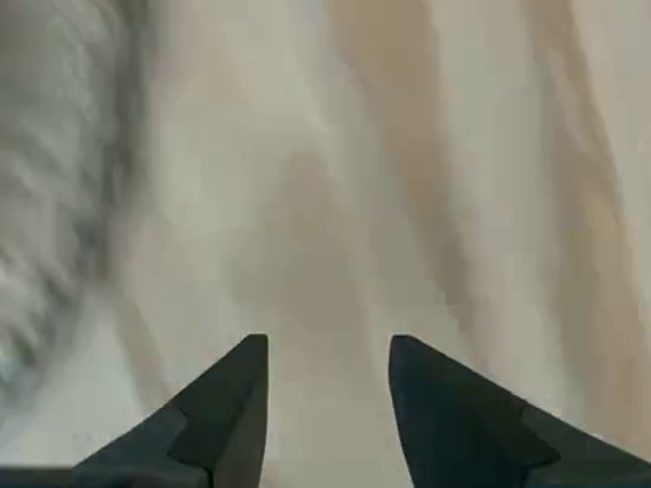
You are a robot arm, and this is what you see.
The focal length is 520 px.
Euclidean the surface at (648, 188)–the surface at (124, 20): 18 centimetres
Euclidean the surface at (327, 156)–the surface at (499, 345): 9 centimetres
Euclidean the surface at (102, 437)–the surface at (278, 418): 7 centimetres
